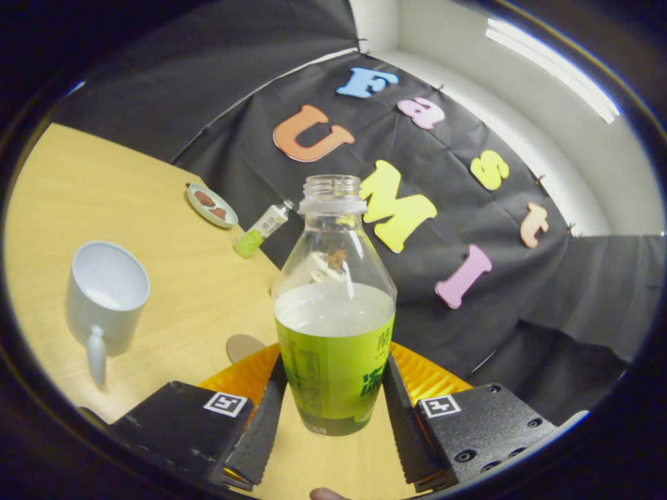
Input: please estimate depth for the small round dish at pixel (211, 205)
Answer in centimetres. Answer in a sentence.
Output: By my estimate, the small round dish at pixel (211, 205) is 60.3 cm from the camera.
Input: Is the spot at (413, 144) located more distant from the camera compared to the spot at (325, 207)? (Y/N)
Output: Y.
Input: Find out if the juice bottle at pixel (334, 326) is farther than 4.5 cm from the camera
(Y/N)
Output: Y.
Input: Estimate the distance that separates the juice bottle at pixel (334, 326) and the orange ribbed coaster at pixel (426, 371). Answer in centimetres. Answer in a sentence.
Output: The direct distance between the juice bottle at pixel (334, 326) and the orange ribbed coaster at pixel (426, 371) works out to 6.1 cm.
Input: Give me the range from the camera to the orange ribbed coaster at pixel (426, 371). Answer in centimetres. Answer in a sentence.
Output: In camera coordinates, the orange ribbed coaster at pixel (426, 371) has a depth of 9.4 cm.
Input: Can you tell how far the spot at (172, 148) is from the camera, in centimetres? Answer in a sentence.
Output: The spot at (172, 148) is at a depth of 74.3 cm.
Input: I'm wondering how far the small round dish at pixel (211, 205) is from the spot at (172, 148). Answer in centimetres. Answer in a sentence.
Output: Measured in 3D, the distance from the spot at (172, 148) to the small round dish at pixel (211, 205) is 57.9 cm.
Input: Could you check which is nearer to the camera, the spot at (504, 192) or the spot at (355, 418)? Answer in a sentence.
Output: The nearer to the camera, of the spot at (504, 192) and the spot at (355, 418), is the spot at (355, 418).
